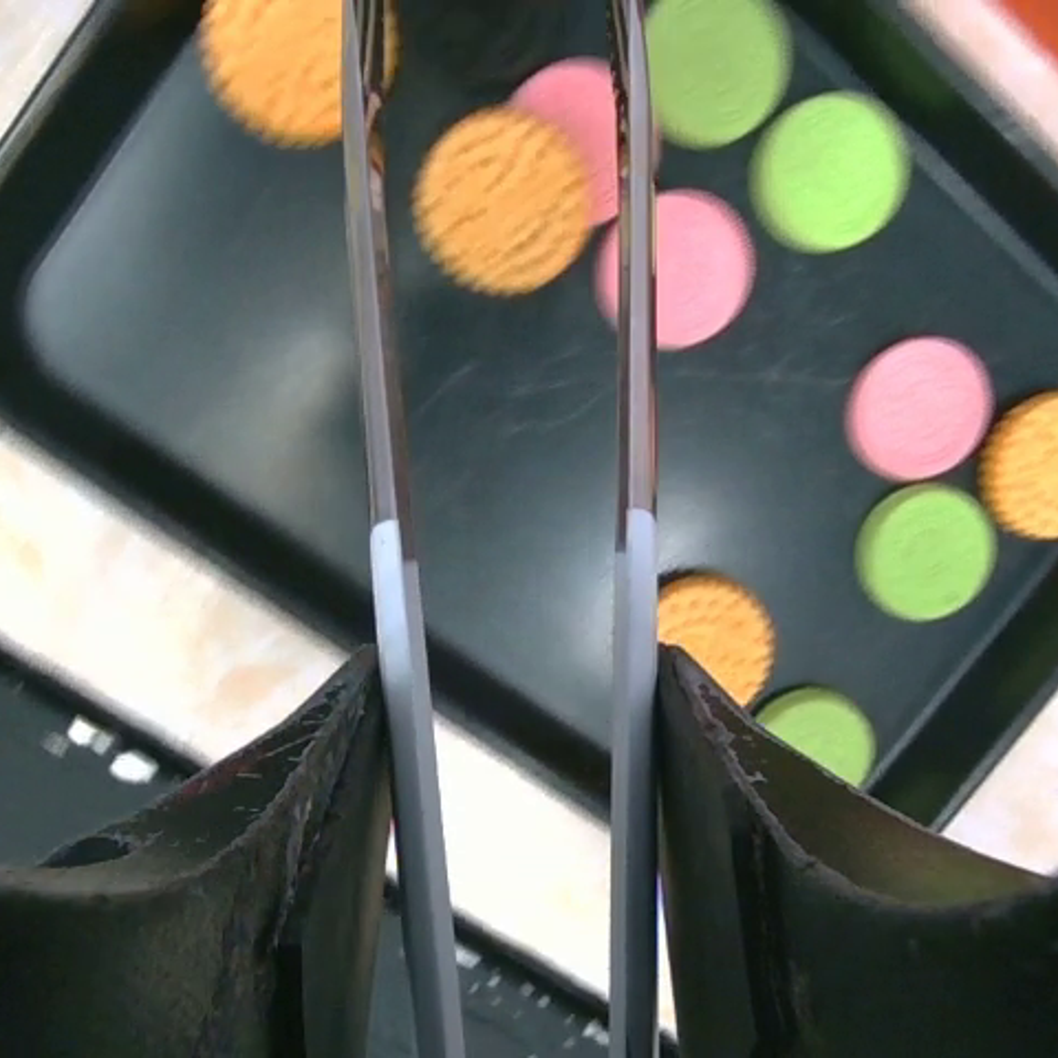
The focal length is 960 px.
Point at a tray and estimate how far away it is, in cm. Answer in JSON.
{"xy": [142, 296], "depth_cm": 26.8}
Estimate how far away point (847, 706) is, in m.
0.320
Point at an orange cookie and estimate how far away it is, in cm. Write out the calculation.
Location: (503, 186)
Opposite edges: (440, 138), (568, 266)
Apparent size = √((568 − 440)² + (266 − 138)²) = 181 px
True size ≈ 4.8 cm
Distance from the camera = focal length × true size / apparent size = 960 × 4.8 / 181 = 25.5 cm
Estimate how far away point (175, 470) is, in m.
0.276
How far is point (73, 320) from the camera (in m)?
0.266
